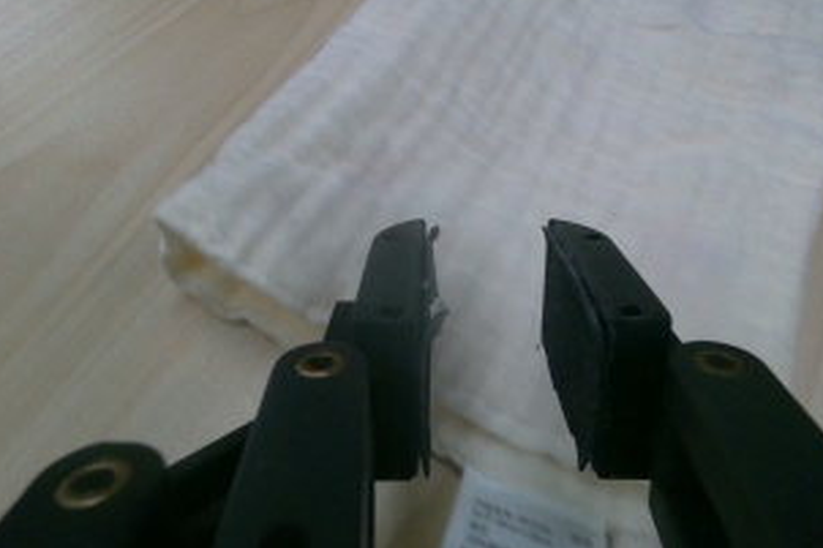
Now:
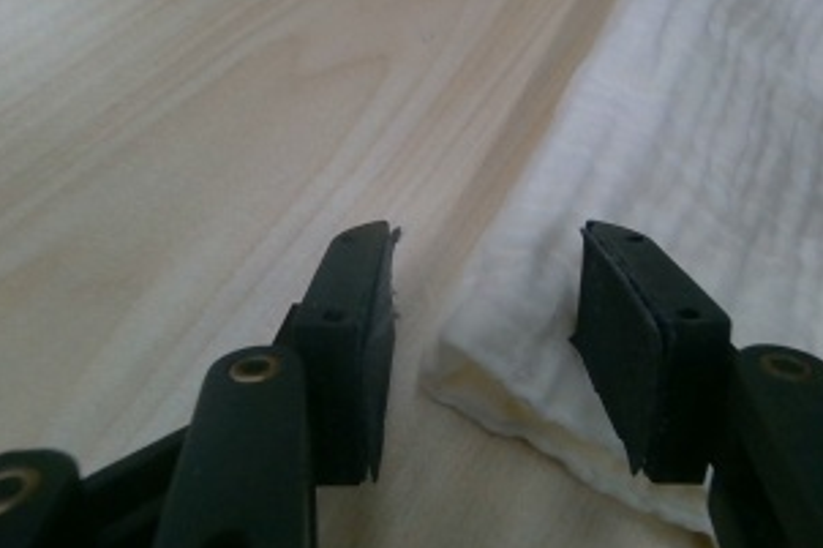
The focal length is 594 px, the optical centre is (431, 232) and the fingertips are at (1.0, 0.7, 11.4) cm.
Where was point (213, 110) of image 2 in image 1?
[174, 40]
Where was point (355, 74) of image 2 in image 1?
[288, 9]
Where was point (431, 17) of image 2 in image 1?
out of view
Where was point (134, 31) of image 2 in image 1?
out of view
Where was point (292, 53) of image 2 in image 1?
out of view
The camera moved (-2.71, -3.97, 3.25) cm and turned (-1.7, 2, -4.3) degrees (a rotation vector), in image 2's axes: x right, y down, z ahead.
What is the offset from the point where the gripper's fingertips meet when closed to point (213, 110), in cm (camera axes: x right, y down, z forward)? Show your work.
Match in image 1: (174, 40)
Lens distortion: small
Corrected for the turn = (174, 40) rotated by (1.7, -2, 4.3) degrees = (162, -3)
Disparity in y = -3 - 110 = -113 px
Pixels from centre = -3 - 232 = -235 px
Depth = (focal length * move down - pixels from centre * move ahead) / disparity = (594 * (-3.97) - (-235) * 3.25) / (-113) = (-2358.18 - (-763.75)) / (-113) = -1594.43 / (-113) = 14.1 cm
Right of the camera = (x - centre x) * depth / focal length = (213 - 431) * 14.1 / 594 = -5.2 cm
Down from the camera = (y - centre y) * depth / focal length = (110 - 232) * 14.1 / 594 = -2.9 cm
Offset = (right, down, depth) - fingertips = (-5.2, -2.9, 14.1) - (1.0, 0.7, 11.4) = (-6.2, -3.6, 2.7) cm
Between the fingers? no
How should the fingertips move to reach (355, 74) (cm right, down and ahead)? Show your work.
Match in image 1: (288, 9)
Lens distortion: small
Corrected for the turn = (288, 9) rotated by (1.7, -2, 4.3) degrees = (282, -25)
Disparity in y = -25 - 74 = -99 px
Pixels from centre = -25 - 232 = -257 px
Depth = (focal length * move down - pixels from centre * move ahead) / disparity = (594 * (-3.97) - (-257) * 3.25) / (-99) = (-2358.18 - (-835.25)) / (-99) = -1522.93 / (-99) = 15.4 cm
Right of the camera = (x - centre x) * depth / focal length = (355 - 431) * 15.4 / 594 = -2.0 cm
Down from the camera = (y - centre y) * depth / focal length = (74 - 232) * 15.4 / 594 = -4.1 cm
Offset = (right, down, depth) - fingertips = (-2.0, -4.1, 15.4) - (1.0, 0.7, 11.4) = (-3.0, -4.8, 4.0) cm
Between the fingers? no
